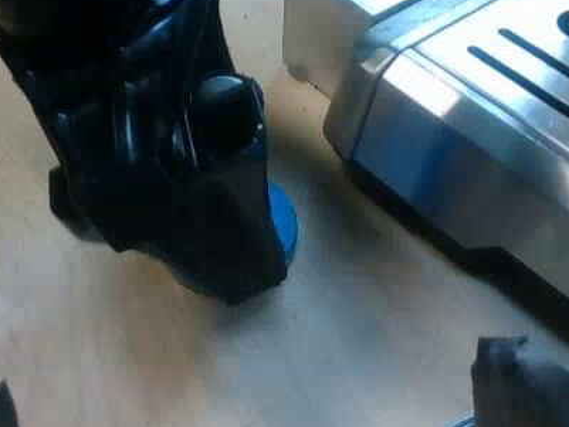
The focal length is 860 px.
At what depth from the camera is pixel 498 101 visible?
284 millimetres

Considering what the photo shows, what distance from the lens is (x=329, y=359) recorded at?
11.14 inches

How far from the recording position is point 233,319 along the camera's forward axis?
0.292m

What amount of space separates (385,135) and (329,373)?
0.277 ft

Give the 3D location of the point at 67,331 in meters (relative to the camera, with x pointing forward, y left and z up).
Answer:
(0.287, 0.073, -0.040)

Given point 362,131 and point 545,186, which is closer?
point 545,186

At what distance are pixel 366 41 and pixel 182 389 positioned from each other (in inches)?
5.39

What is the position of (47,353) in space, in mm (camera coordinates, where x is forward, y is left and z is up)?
(281, 78, -46)

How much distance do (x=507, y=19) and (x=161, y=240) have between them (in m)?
0.162

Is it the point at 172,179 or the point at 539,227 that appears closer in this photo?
the point at 172,179

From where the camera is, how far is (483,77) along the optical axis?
0.291 meters

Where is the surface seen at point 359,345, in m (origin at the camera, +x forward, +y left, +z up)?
(0.287, -0.025, -0.044)

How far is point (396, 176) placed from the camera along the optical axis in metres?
0.305

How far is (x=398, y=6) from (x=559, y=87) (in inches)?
2.81

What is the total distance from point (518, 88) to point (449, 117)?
2.5 cm

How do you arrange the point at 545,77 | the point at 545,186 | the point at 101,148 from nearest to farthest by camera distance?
the point at 101,148 < the point at 545,186 < the point at 545,77

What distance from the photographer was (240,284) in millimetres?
255

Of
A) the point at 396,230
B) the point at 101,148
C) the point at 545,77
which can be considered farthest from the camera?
the point at 396,230

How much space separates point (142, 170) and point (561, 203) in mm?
134

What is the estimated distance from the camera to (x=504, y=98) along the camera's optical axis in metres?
0.284

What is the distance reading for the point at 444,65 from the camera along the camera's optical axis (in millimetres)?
295

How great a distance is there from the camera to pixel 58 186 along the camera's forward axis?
21.3 cm

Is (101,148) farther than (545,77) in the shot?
No
